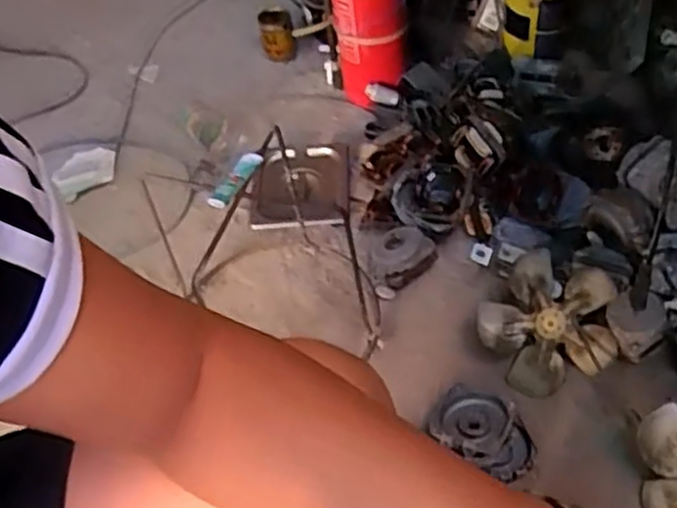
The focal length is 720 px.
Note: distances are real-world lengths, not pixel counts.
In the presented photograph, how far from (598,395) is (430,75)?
65.3 cm

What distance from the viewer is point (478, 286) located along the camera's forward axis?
1.040 metres

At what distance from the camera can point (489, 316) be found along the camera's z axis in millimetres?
919

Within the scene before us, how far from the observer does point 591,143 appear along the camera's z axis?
41.16 inches

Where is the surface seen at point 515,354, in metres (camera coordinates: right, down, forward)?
(0.232, 0.132, 0.920)

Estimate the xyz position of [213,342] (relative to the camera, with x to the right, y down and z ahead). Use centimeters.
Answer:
(-5.9, 4.3, 35.9)

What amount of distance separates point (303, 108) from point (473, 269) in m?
0.489

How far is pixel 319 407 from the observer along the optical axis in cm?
34.0

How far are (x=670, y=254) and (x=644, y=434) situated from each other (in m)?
0.225

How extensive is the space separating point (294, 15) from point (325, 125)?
12.86 inches

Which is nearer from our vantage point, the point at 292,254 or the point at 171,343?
the point at 171,343

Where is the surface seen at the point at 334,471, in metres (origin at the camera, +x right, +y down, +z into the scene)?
(-0.001, 0.099, 0.332)

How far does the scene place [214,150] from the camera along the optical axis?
1297 mm

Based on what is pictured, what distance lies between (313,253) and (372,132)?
0.297 metres

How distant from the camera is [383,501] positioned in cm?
32.4

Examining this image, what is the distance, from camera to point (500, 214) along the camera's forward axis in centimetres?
107.1

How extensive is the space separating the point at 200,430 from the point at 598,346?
67.7 centimetres

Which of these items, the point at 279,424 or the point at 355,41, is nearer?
the point at 279,424

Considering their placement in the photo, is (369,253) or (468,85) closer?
(369,253)

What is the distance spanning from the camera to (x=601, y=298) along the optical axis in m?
0.893

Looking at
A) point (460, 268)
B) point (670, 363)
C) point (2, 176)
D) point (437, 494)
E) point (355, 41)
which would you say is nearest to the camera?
point (2, 176)

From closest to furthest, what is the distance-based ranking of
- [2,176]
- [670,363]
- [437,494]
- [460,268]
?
[2,176]
[437,494]
[670,363]
[460,268]

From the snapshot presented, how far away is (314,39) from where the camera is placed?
4.799 feet
